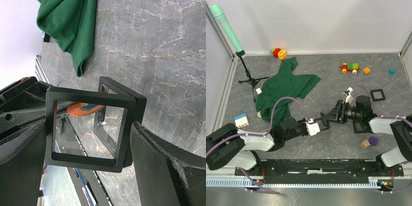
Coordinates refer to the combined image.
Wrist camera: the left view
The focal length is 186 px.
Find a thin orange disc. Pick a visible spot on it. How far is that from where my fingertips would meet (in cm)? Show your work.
Where the fingertips would meet: at (88, 124), depth ≈ 15.0 cm
Thin orange disc: at (81, 109), depth ≈ 16.2 cm
Ahead = object depth - fingertip depth = 16.2 - 15.0 = 1.2 cm
Right of the fingertips ≈ -0.6 cm
Down from the fingertips ≈ -1.2 cm
Straight-line distance = √(ahead² + right² + down²) = √(1.2² + (-0.6)² + (-1.2)²) = 1.8 cm
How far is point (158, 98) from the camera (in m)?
0.190
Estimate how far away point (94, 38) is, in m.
0.306
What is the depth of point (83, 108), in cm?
16.2
